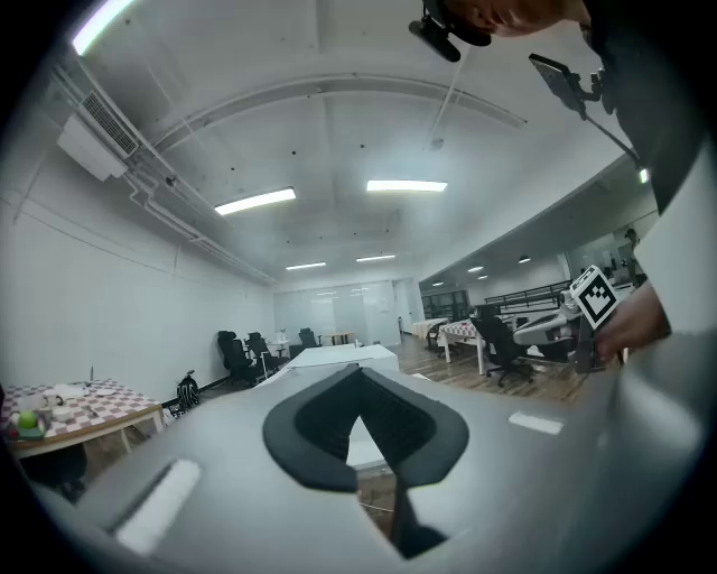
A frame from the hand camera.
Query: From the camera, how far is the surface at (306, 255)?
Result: around 610.4 cm
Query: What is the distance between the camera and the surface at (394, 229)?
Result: around 537.2 cm
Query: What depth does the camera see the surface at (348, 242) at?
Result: around 595.1 cm
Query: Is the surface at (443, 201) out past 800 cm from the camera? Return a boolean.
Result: false
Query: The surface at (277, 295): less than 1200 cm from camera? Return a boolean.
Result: true
